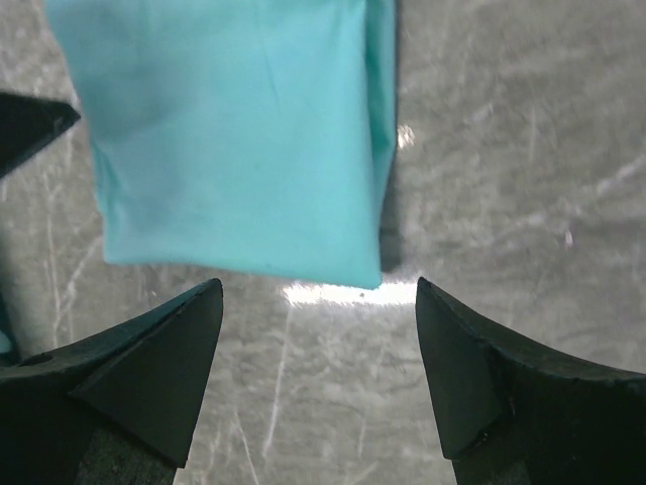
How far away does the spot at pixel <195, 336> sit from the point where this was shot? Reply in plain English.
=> The range from the camera to the spot at pixel <195, 336> is 119 mm.
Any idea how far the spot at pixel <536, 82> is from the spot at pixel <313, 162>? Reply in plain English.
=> The distance separating the spot at pixel <536, 82> and the spot at pixel <313, 162> is roughly 129 mm.
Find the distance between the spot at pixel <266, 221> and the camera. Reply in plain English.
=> The distance between the lens and the spot at pixel <266, 221> is 264 mm.
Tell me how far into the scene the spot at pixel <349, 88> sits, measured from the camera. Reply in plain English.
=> The depth of the spot at pixel <349, 88> is 222 mm.
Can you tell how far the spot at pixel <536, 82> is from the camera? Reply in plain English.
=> From the viewpoint of this photo, the spot at pixel <536, 82> is 208 mm away.
